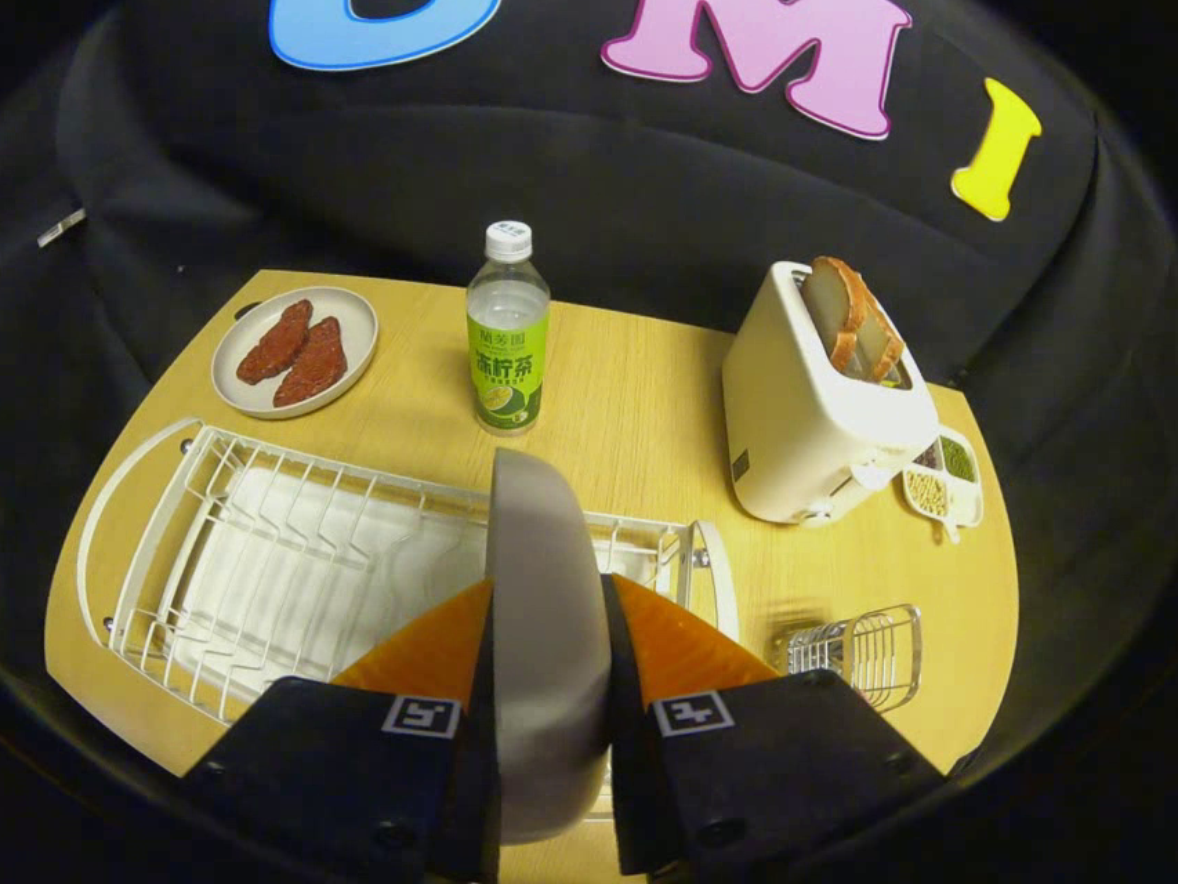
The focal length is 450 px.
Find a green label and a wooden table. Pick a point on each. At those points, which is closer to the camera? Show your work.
Green label: at (507, 343), depth ≈ 29.6 cm
Wooden table: at (629, 415), depth ≈ 42.4 cm
Comparison: 29.6 < 42.4
Closer to the camera: green label
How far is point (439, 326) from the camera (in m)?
0.476
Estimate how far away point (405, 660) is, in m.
0.085
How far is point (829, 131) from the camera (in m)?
0.346
